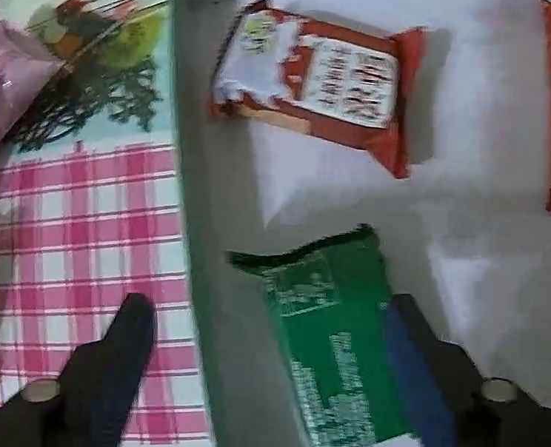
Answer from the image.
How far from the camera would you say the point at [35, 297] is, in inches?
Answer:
7 in
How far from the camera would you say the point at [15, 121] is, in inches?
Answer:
7 in
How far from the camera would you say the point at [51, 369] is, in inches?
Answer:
7 in
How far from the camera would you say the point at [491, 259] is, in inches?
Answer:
7 in
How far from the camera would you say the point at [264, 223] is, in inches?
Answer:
7 in
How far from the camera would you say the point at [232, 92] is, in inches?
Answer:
6 in
